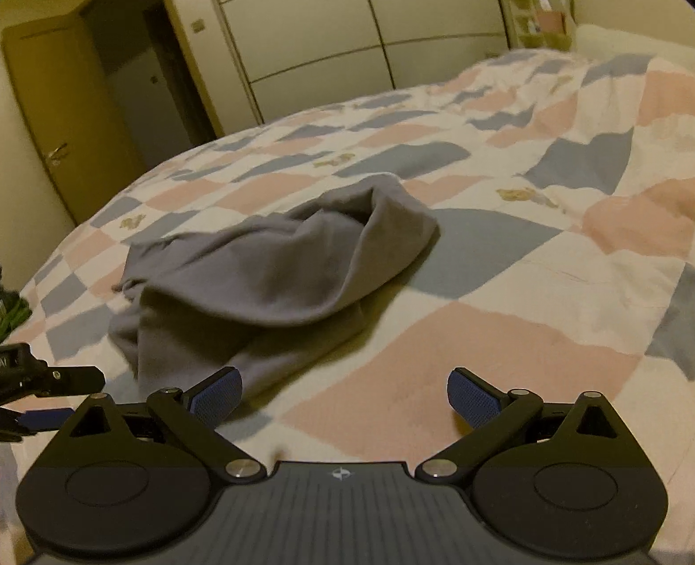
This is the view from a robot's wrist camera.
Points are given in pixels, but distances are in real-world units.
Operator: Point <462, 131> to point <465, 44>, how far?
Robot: 1732 millimetres.
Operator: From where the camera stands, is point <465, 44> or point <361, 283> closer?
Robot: Point <361, 283>.
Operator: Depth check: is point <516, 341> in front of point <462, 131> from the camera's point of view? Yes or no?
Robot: Yes.
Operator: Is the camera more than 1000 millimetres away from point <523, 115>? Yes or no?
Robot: No.
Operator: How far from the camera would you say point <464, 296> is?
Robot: 221 millimetres.
